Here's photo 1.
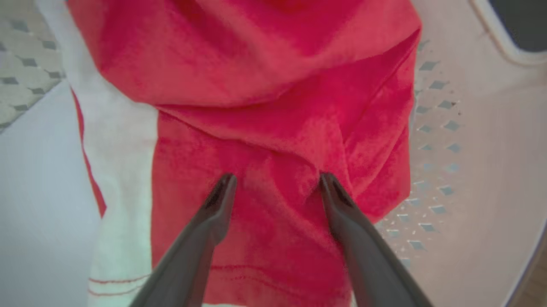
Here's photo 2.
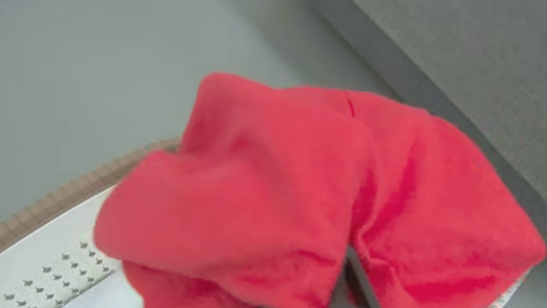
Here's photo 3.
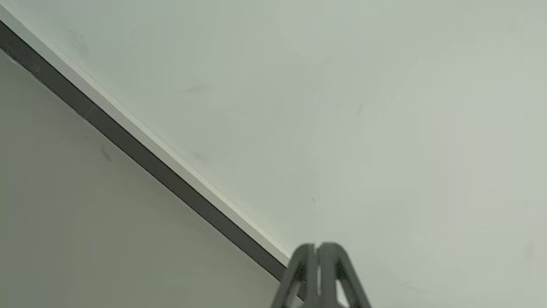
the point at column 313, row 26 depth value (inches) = 24.6
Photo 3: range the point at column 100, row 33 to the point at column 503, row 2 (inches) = 23.5
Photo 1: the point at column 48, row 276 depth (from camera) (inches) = 4.3
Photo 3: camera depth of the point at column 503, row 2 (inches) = 22.1
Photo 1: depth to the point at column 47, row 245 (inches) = 4.3
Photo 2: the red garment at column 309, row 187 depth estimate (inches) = 3.7
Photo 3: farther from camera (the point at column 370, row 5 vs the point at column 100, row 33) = point at column 100, row 33
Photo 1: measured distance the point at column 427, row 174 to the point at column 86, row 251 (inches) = 8.2
